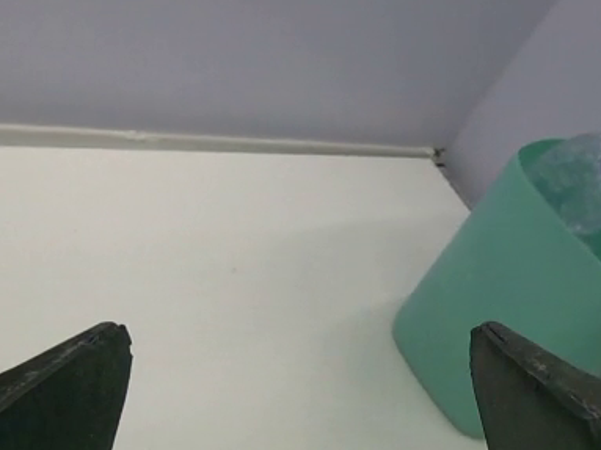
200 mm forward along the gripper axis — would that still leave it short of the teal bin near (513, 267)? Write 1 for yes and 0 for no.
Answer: 1
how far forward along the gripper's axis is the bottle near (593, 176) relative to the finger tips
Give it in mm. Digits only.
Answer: 257
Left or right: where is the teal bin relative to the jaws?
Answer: right
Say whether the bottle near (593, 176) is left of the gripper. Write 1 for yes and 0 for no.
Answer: 0
